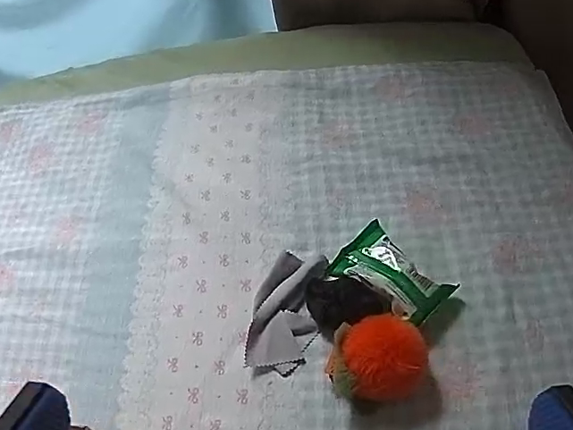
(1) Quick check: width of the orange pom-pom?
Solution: 6.9 centimeters
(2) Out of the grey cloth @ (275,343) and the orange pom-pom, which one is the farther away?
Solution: the grey cloth
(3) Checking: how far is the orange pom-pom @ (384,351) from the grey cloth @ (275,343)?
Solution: 12.4 centimeters
